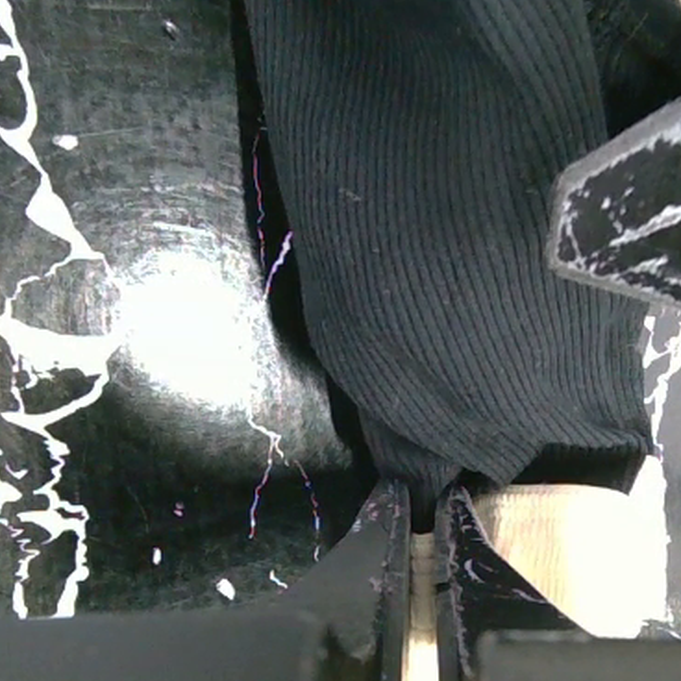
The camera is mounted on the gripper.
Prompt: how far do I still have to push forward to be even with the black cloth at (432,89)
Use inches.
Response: 0.9 in

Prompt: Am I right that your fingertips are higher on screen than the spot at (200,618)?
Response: yes

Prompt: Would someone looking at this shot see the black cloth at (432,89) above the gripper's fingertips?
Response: yes

